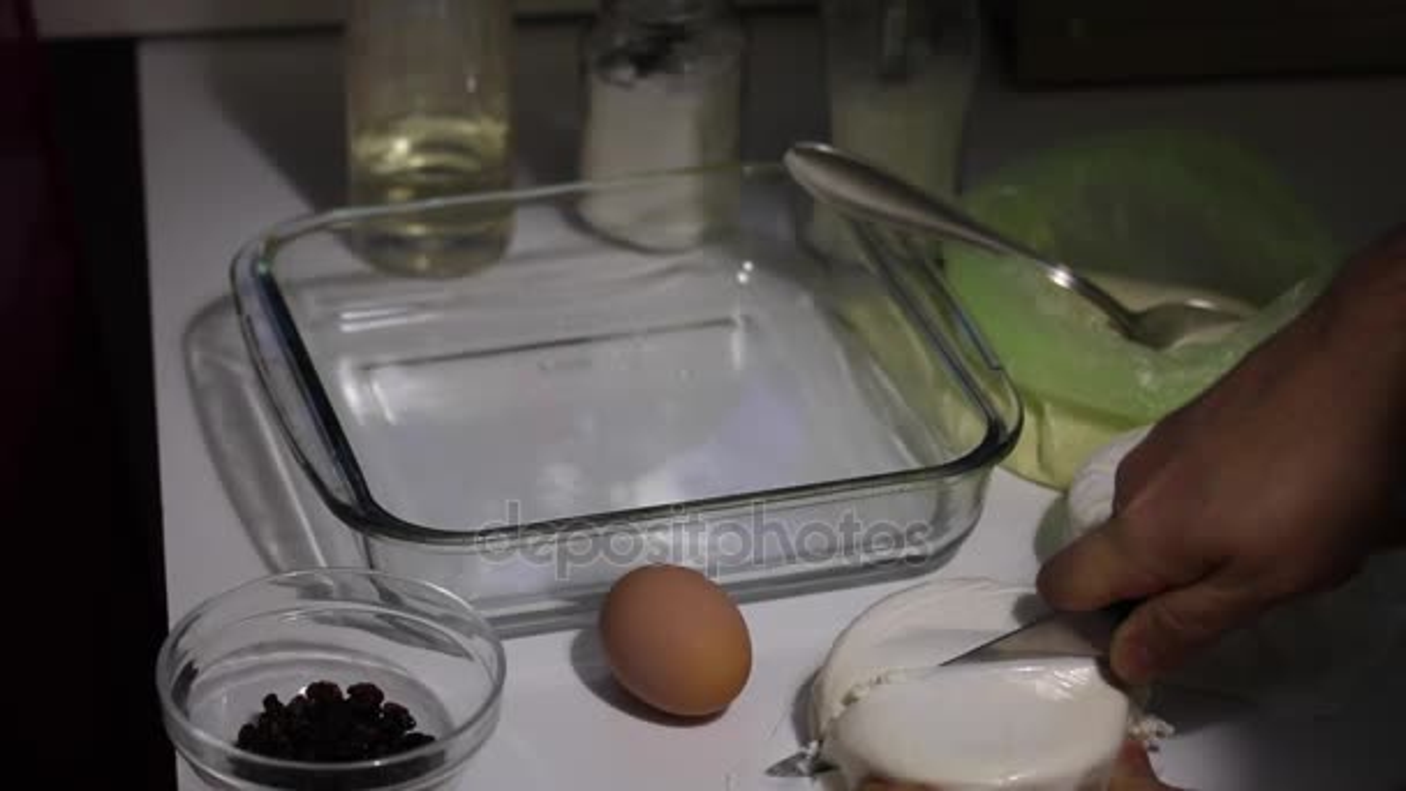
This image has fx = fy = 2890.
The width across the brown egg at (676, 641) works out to 41 millimeters.
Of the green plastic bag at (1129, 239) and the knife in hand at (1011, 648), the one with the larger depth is the green plastic bag.
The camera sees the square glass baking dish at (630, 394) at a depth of 1045 millimeters.
